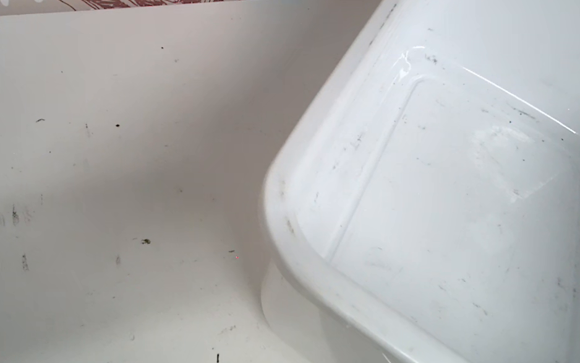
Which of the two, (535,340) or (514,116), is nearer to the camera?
(535,340)

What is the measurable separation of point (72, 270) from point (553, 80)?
502 millimetres

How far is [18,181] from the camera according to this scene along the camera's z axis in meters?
0.302

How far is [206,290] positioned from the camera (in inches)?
12.00

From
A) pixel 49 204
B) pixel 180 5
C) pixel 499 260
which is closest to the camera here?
pixel 49 204

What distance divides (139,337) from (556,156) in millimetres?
454

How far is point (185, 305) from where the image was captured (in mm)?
295

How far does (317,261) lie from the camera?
0.568 feet

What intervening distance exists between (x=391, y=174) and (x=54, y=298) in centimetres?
29.7

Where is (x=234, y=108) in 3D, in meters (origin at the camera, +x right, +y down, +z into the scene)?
(-0.056, -0.067, 0.399)

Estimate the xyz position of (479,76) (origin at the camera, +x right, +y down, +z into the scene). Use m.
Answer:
(0.214, -0.115, 0.505)

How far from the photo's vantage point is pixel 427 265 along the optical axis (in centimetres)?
36.5

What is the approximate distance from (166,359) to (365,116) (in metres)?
0.278

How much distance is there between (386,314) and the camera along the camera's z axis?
0.172 m

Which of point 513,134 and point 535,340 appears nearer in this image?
point 535,340

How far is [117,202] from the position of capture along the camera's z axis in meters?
0.318

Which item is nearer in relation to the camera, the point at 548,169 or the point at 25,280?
the point at 25,280

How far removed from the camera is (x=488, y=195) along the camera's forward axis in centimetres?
42.5

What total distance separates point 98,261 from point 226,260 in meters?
0.094

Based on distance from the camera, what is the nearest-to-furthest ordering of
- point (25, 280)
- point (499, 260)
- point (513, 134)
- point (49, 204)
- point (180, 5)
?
point (25, 280) → point (49, 204) → point (499, 260) → point (180, 5) → point (513, 134)

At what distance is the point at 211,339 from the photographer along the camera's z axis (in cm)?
29.0

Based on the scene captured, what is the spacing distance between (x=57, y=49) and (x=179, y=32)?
0.124 metres

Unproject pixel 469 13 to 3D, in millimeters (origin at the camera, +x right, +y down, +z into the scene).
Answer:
(190, -171, 471)
